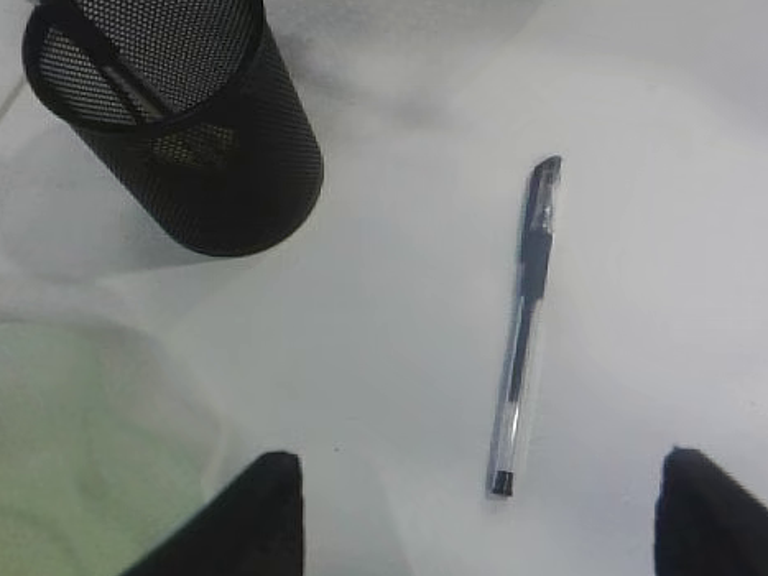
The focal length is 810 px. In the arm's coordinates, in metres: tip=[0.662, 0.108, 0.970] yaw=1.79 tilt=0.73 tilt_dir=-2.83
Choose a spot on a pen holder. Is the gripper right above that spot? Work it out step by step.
Pen holder: pixel (176, 92)
Going straight down, the gripper lands at: (512, 568)
Error right in the picture ~ -0.142 m
Error up in the picture ~ 0.191 m
Picture right, in the arm's axes = (cos(yaw), sin(yaw)) = (cos(1.79), sin(1.79)) = (-0.217, 0.976)
Picture up, in the arm's axes = (-sin(yaw), cos(yaw)) = (-0.976, -0.217)
Move = error right * picture right + error up * picture up = -0.142 * (-0.217, 0.976) + 0.191 * (-0.976, -0.217) = (-0.156, -0.180) m
New position = tip + move = (0.662, 0.108) + (-0.156, -0.180) = (0.506, -0.072) m
Length of the move = sqrt((-0.156)**2 + (-0.180)**2) = 0.238 m
Lined up (within 0.02 m)? 0.238 >= 0.02, so no
